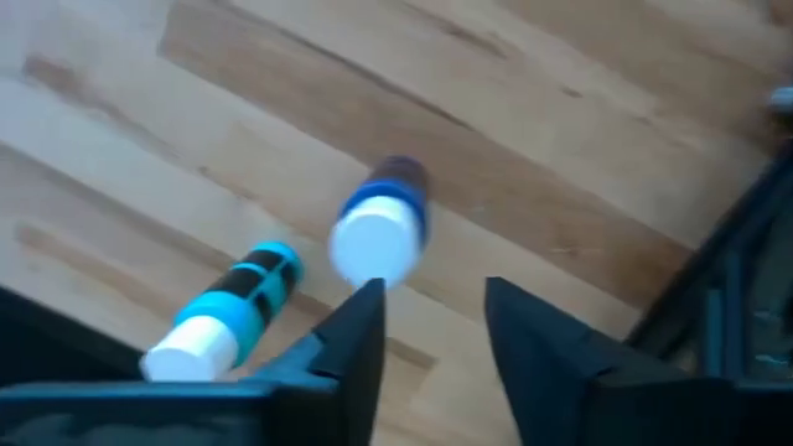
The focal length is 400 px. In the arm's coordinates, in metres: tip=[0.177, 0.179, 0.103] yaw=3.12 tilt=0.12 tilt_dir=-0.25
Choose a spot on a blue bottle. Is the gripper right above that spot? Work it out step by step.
Blue bottle: at (378, 229)
Going straight down, the gripper lands at: (449, 188)
Error right in the picture ~ -0.020 m
Error up in the picture ~ 0.012 m, ignoring height (the point only appears below the landing spot because of the viewpoint)
Picture right, in the arm's axes = (cos(yaw), sin(yaw)) = (cos(3.12), sin(3.12)) = (-1.000, 0.022)
Picture up, in the arm's axes = (-sin(yaw), cos(yaw)) = (-0.022, -1.000)
Move = error right * picture right + error up * picture up = -0.020 * (-1.000, 0.022) + 0.012 * (-0.022, -1.000) = (0.020, -0.012) m
Goal = tip + move = (0.177, 0.179) + (0.020, -0.012) = (0.197, 0.167) m
Distance to move = sqrt(0.020**2 + (-0.012)**2) = 0.023 m
Lined up (within 0.02 m)? 0.023 >= 0.02, so no
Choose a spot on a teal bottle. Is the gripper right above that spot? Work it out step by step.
Teal bottle: at (224, 311)
Going straight down, the gripper lands at: (449, 188)
Error right in the picture ~ -0.088 m
Error up in the picture ~ -0.035 m
Picture right, in the arm's axes = (cos(yaw), sin(yaw)) = (cos(3.12), sin(3.12)) = (-1.000, 0.022)
Picture up, in the arm's axes = (-sin(yaw), cos(yaw)) = (-0.022, -1.000)
Move = error right * picture right + error up * picture up = -0.088 * (-1.000, 0.022) + (-0.035) * (-0.022, -1.000) = (0.089, 0.033) m
Goal = tip + move = (0.177, 0.179) + (0.089, 0.033) = (0.266, 0.212) m
Distance to move = sqrt(0.089**2 + 0.033**2) = 0.095 m
Lined up (within 0.02 m)? 0.095 >= 0.02, so no
